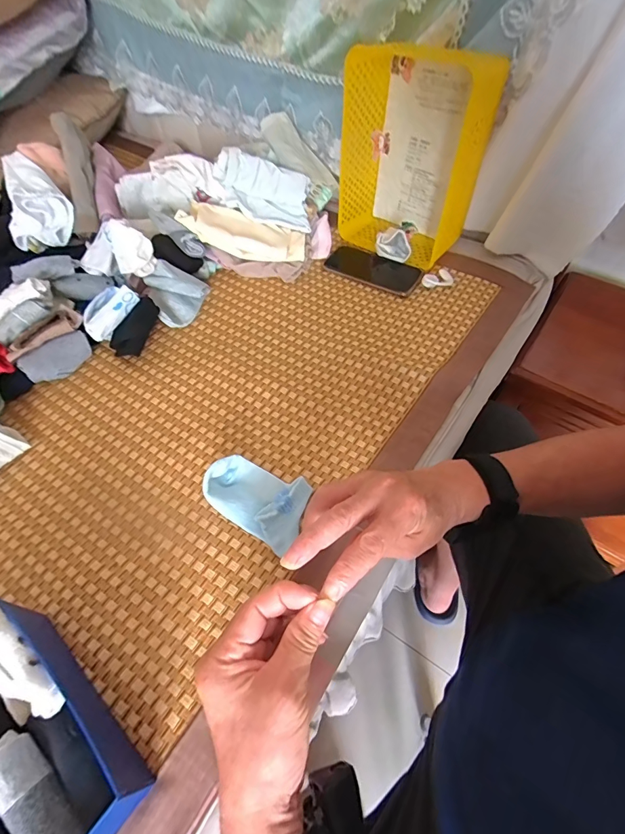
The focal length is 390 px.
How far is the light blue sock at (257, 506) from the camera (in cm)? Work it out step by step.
Endpoints: (208, 468), (298, 533)
Actual size: about 12.4 cm
Apparent size = sqrt((298 - 208)^2 + (533 - 468)^2) = 111 px
Distance = focal length * actual size / apparent size = 390 * 12.4 / 111 = 43.6 cm
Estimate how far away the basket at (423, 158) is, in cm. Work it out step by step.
Endpoints: (425, 45), (425, 272)
Actual size: about 37.2 cm
Apparent size = 272 - 45 = 227 px
Distance = focal length * actual size / apparent size = 390 * 37.2 / 227 = 63.9 cm
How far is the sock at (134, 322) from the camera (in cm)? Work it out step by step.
Endpoints: (148, 297), (117, 356)
Actual size: about 10.1 cm
Apparent size = sqrt((148 - 117)^2 + (356 - 297)^2) = 67 px
Distance = focal length * actual size / apparent size = 390 * 10.1 / 67 = 58.8 cm
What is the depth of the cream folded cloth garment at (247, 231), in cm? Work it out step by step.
Endpoints: (175, 214), (305, 258)
Actual size: about 24.0 cm
Apparent size = sqrt((305 - 175)^2 + (258 - 214)^2) = 137 px
Distance = focal length * actual size / apparent size = 390 * 24.0 / 137 = 68.3 cm
